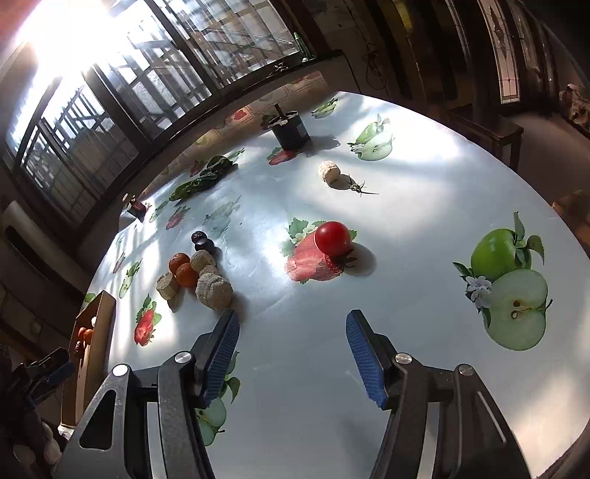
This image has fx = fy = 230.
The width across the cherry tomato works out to 1.3 inches.
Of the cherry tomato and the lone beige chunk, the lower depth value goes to the cherry tomato.
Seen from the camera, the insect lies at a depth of 9.4 inches.
